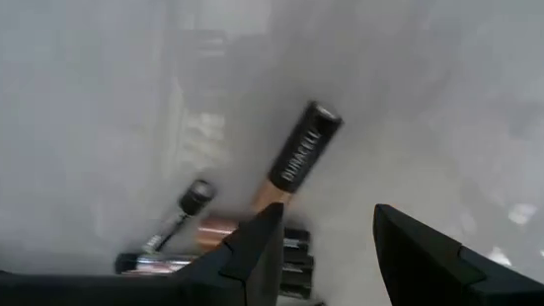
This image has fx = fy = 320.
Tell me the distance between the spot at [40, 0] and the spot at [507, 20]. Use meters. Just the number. 0.152
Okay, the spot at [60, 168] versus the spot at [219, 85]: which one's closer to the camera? spot at [219, 85]
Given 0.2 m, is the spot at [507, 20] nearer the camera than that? yes
